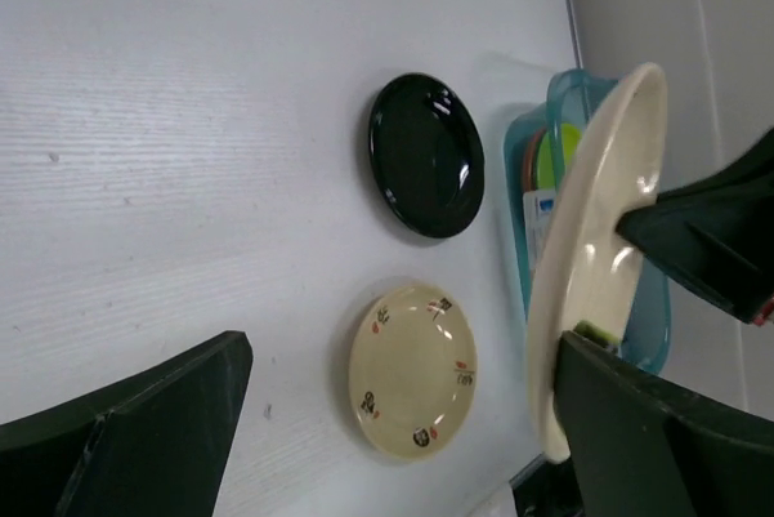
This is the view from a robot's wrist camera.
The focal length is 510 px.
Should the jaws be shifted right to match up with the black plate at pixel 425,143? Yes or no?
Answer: Yes.
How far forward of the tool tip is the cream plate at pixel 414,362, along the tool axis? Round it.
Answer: 6 inches.
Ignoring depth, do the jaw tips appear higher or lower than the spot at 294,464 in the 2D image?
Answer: Higher.
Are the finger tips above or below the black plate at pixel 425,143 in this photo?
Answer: Below.
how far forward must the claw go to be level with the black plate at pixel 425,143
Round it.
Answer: 12 inches.
